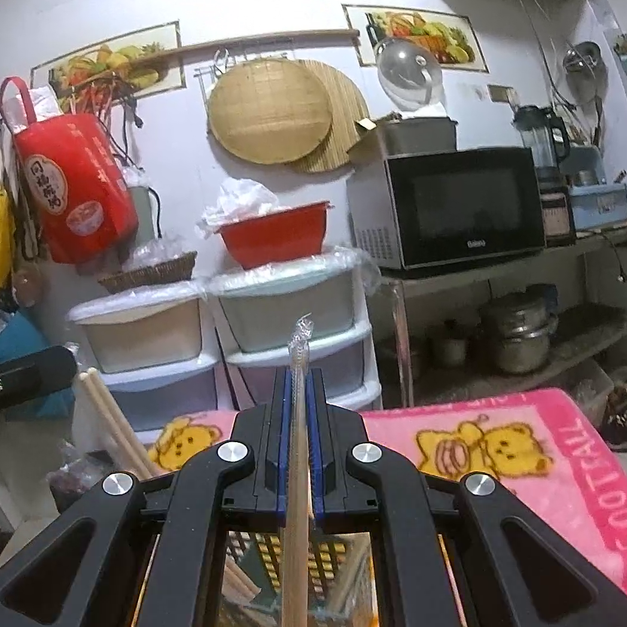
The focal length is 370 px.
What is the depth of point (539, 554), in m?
0.04
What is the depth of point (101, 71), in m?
0.96
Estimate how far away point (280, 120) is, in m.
1.03
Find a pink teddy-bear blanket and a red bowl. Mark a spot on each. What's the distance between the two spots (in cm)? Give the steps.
Pink teddy-bear blanket: pixel (571, 471), depth ≈ 34.8 cm
Red bowl: pixel (277, 231), depth ≈ 79.6 cm
Gap in the image plane ≈ 55.6 cm
Depth gap = 79.6 − 34.8 = 44.8 cm
Distance = √(gap in the image plane² + depth gap²) = √(55.6² + 44.8²) = 71.4 cm
